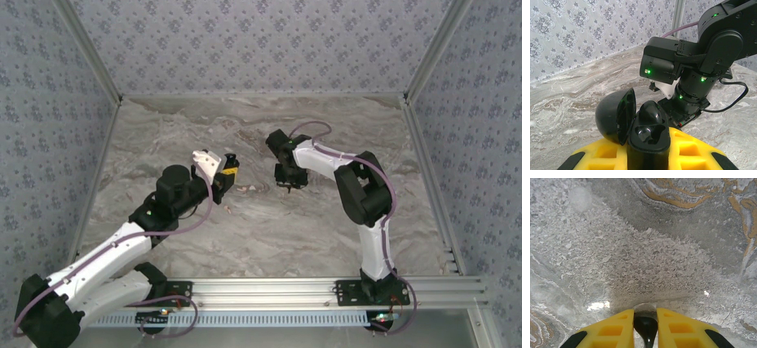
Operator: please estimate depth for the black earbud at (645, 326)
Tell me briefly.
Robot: The black earbud at (645, 326) appears at a camera distance of 8.9 cm.
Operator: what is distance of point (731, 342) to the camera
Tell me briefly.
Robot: The camera is separated from point (731, 342) by 10.2 cm.
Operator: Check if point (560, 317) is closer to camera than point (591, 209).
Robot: No
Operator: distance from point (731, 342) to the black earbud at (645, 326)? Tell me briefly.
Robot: The actual distance between point (731, 342) and the black earbud at (645, 326) is close to 6.8 cm.
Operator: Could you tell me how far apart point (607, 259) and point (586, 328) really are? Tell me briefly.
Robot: Measured in 3D, the distance from point (607, 259) to point (586, 328) is 3.8 cm.
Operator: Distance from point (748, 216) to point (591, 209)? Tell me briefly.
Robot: The direct distance between point (591, 209) and point (748, 216) works out to 8.5 cm.
